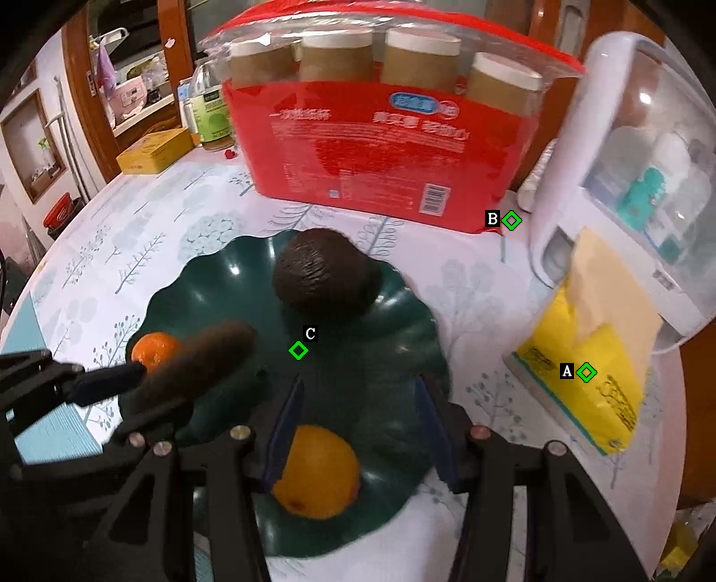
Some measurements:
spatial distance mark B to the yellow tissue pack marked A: 22 cm
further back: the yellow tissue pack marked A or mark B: mark B
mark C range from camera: 19 cm
